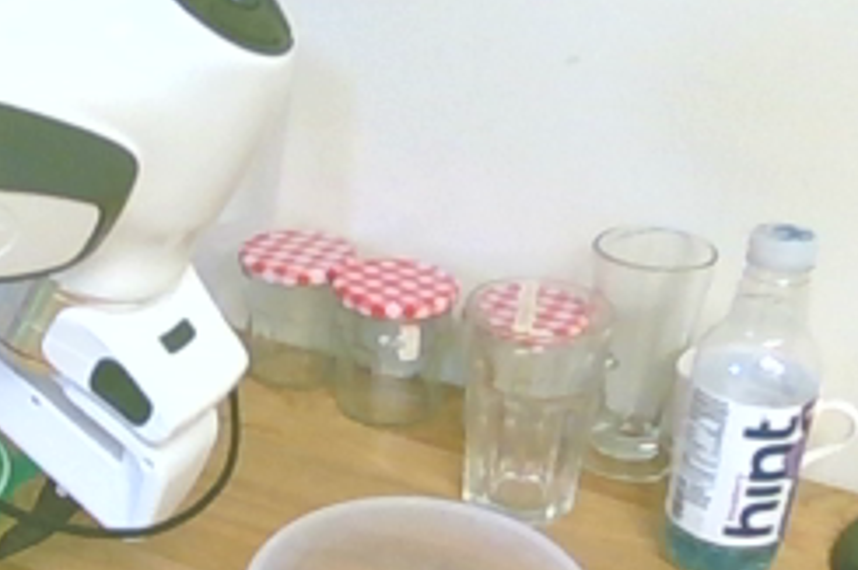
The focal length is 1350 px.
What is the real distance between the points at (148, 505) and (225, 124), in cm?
18.8
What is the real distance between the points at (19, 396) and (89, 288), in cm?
10.1
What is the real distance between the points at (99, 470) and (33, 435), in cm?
3.8
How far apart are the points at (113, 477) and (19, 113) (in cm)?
20.9
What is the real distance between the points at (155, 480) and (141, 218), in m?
0.13
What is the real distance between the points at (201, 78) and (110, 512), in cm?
22.8
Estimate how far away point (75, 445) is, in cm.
61.3
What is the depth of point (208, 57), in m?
0.46
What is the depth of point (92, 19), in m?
0.45
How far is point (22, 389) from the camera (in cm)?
61.5
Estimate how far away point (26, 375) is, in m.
0.61
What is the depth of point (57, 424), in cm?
61.3
